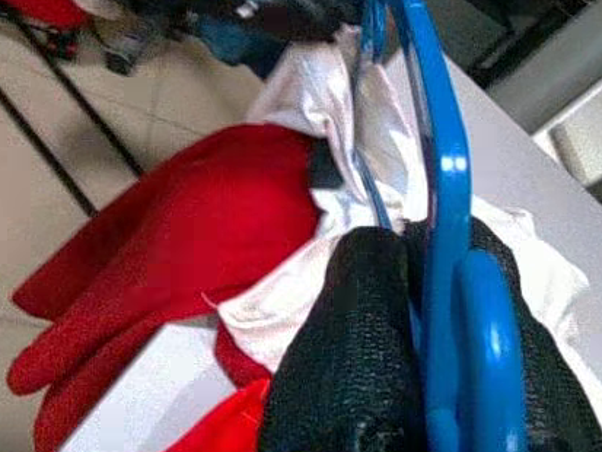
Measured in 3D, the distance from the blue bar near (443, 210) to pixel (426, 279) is 8 mm.
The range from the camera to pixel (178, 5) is 293 mm.
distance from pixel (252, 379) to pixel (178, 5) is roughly 207 mm
